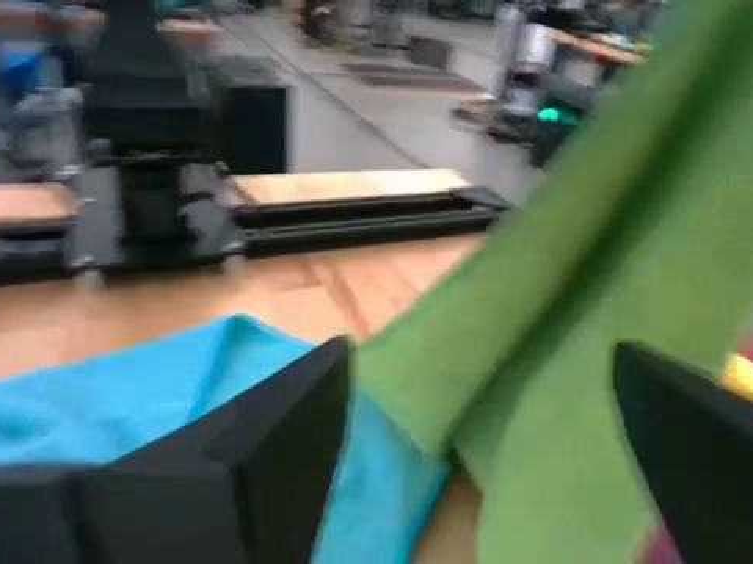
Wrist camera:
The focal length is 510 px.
**For the tool to point directly at the blue towel at x=79, y=412, does it move up or down in the camera picture?**
Down.

**What side-to-side motion aligns the claw with the blue towel at x=79, y=412 in metres? Roughly is fine.**
Left 0.21 m.

**Along the gripper's pointing direction, would the blue towel at x=79, y=412 lie beyond a 0.2 m advance? Yes or no?**
No.

